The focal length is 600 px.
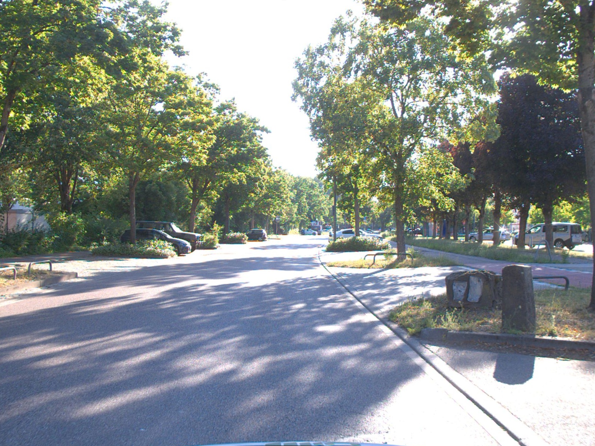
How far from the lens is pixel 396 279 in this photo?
16713mm

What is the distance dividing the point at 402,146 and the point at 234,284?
38.8 ft

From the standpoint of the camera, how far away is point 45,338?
809 cm

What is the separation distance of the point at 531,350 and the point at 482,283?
9.90 feet

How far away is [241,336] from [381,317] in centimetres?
305

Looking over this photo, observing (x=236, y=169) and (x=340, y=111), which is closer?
(x=340, y=111)

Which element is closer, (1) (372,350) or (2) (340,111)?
(1) (372,350)

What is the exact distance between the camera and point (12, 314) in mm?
10477

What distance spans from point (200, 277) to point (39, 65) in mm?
6968

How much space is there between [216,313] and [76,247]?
28631mm

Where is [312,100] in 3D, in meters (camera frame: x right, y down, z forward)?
(0.58, -4.65, 23.82)

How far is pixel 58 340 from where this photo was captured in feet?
24.9

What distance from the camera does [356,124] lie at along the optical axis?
2098cm

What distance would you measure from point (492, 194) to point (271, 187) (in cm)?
3622

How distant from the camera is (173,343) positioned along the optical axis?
7535 millimetres

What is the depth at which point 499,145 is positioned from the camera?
33.3m

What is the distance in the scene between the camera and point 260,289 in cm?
1442

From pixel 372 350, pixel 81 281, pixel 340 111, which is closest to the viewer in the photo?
pixel 372 350

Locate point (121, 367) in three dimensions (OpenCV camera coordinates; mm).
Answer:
(-1881, 1464, 6366)

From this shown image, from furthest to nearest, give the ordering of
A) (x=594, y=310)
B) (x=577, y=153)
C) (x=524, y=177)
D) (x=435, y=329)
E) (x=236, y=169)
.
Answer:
(x=236, y=169) > (x=524, y=177) > (x=577, y=153) > (x=594, y=310) > (x=435, y=329)

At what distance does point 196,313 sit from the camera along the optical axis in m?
10.3

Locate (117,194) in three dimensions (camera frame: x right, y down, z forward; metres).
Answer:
(-14.62, -2.18, 48.36)
